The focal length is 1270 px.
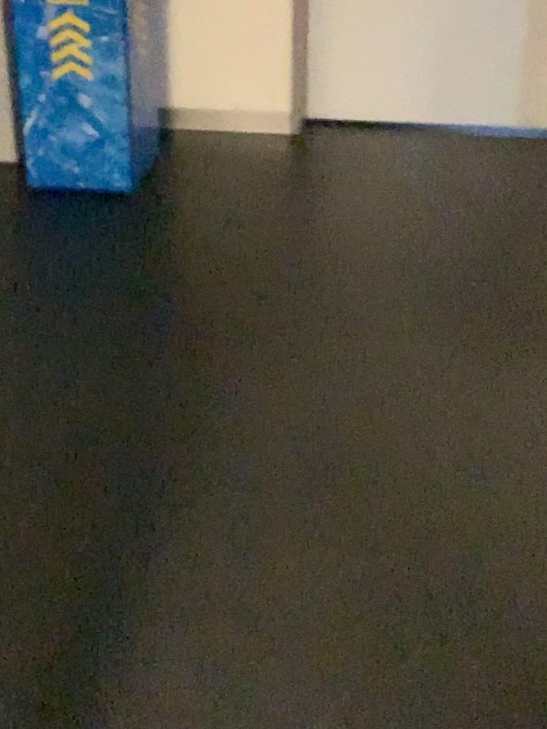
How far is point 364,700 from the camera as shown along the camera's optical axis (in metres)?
2.10

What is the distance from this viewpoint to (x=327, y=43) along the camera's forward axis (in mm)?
4426

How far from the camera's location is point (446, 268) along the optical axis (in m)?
3.49

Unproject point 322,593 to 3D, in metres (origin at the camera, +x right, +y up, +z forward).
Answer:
(0.09, -0.41, 2.33)

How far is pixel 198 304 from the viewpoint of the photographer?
3.31 meters

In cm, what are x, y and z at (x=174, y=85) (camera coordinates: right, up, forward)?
(-35, 99, 440)

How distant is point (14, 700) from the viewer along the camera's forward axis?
208 cm

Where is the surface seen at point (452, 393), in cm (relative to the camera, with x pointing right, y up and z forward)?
(41, -6, 293)

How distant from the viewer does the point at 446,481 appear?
8.63 feet

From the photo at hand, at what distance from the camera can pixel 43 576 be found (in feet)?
7.72

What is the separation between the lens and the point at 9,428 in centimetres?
279

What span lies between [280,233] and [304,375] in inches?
32.0

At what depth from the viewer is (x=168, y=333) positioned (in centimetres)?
318
